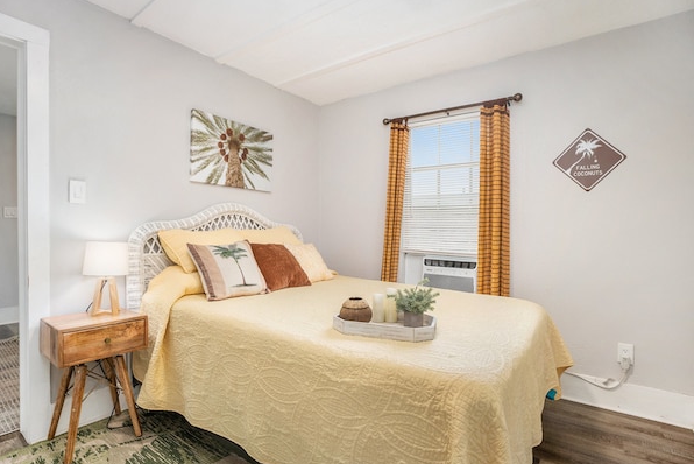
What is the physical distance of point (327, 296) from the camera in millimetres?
2362

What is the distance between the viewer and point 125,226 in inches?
94.1

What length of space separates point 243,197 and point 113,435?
1.94 metres

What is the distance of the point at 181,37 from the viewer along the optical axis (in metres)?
2.64

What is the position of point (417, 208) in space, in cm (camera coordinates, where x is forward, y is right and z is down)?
(349, 67, -23)

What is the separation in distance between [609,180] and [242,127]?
286 cm

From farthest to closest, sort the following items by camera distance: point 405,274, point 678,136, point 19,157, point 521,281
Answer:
point 405,274
point 521,281
point 678,136
point 19,157

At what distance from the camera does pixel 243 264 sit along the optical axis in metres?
2.38

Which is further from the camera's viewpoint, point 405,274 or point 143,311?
point 405,274

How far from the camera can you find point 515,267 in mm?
2933

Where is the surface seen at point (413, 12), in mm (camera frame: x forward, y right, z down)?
(2347, 425, -1399)

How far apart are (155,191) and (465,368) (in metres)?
2.35

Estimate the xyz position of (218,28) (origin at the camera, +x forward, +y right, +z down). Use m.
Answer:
(2.53, -0.89, -1.41)

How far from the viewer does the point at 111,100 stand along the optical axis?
7.65 feet

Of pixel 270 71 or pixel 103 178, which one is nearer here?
pixel 103 178

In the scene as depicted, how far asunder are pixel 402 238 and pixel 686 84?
2.23 m

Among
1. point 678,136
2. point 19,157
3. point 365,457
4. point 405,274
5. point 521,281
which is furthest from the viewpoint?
point 405,274

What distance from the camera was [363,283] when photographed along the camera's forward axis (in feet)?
9.66

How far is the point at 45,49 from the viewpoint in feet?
6.67

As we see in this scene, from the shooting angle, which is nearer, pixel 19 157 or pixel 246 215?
pixel 19 157

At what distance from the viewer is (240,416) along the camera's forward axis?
165cm

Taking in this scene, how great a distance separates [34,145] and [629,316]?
3.83 meters

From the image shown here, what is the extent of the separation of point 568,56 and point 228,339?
3002mm
